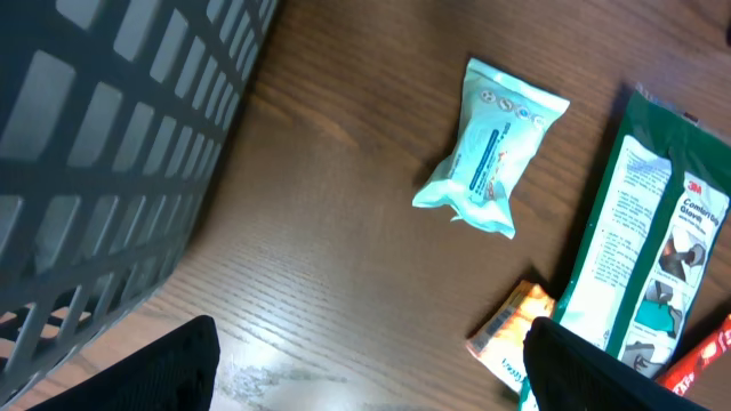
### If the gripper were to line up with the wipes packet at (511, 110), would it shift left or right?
Right.

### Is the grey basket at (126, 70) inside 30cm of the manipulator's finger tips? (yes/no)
Yes.

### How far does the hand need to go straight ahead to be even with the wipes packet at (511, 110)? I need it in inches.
9in.

